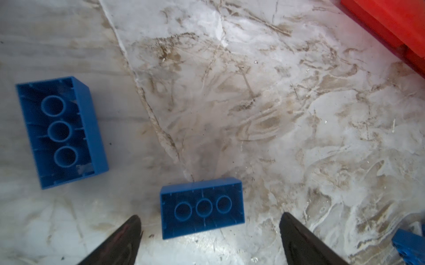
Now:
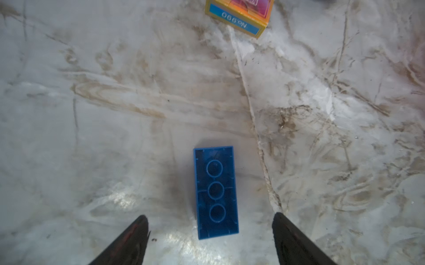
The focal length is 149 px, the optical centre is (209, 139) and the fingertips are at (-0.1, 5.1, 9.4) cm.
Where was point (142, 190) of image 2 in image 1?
out of view
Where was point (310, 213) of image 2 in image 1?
[211, 148]
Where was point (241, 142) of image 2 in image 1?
[113, 82]
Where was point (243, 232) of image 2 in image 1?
[130, 181]
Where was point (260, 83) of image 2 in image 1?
[128, 12]
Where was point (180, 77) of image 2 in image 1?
[14, 12]
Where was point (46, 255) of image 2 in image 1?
out of view
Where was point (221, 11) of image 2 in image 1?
out of view
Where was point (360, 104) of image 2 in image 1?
[255, 26]
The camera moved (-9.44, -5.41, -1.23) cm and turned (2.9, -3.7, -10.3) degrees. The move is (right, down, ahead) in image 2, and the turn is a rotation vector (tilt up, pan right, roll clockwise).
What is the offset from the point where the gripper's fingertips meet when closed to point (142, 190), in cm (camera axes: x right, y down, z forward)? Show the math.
In image 1: out of view, so can't triangulate
Estimated depth ~ 12.7 cm
Right of the camera ~ -5.8 cm
Down from the camera ~ 4.1 cm
From the fingertips = (right, down, depth) - fingertips = (-5.8, 4.1, 12.7) - (-0.1, 5.1, 9.4) = (-5.7, -1.0, 3.3) cm
Between the fingers? no
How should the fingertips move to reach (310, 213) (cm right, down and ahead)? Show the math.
In image 1: (211, 148)
Lens distortion: small
Without the rotation = (211, 148) rotated by (-2.9, 3.7, 10.3) degrees = (218, 157)
Shift in x = 218 - 310 = -92 px
Pixels from centre = 218 - 209 = 9 px
Depth = (focal length * move right - pixels from centre * move ahead) / shift = (149 * (-9.44) - 9 * (-1.23)) / (-92) = (-1406.56 - (-11.07)) / (-92) = -1395.49 / (-92) = 15.2 cm
Right of the camera ~ 10.3 cm
Down from the camera ~ 7.0 cm
From the fingertips = (right, down, depth) - fingertips = (10.3, 7.0, 15.2) - (-0.1, 5.1, 9.4) = (10.4, 1.9, 5.8) cm
Between the fingers? no
